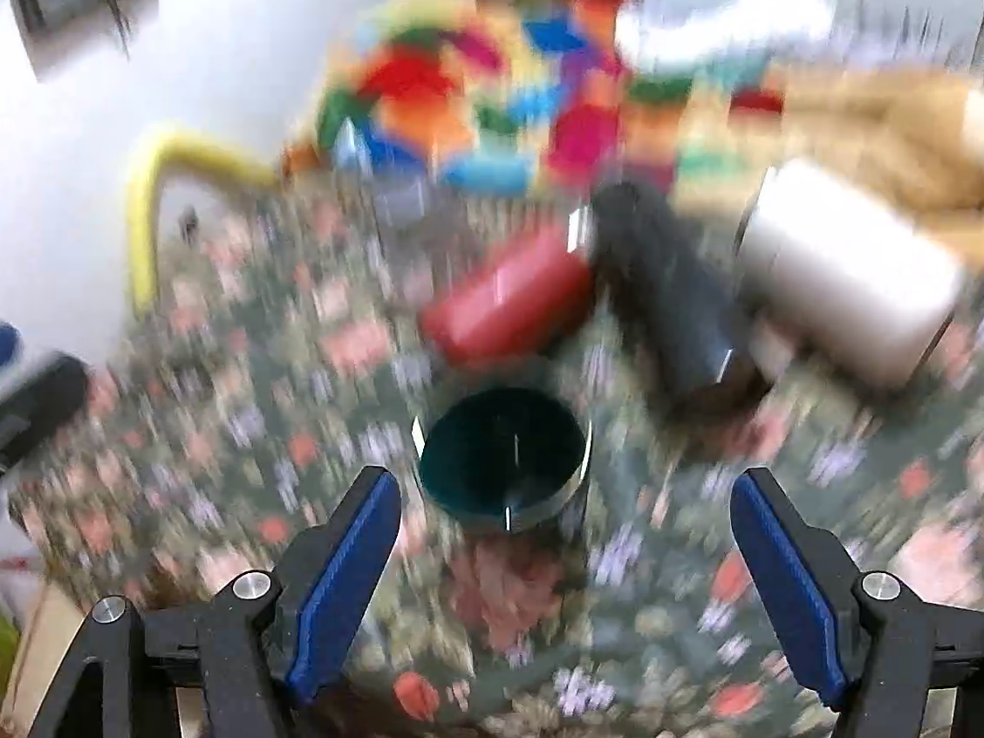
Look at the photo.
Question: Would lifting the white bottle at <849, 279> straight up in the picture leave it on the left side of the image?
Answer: no

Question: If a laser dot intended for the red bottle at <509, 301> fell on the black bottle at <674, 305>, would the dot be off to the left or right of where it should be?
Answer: right

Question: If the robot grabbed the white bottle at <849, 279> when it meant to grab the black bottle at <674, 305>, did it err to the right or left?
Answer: right

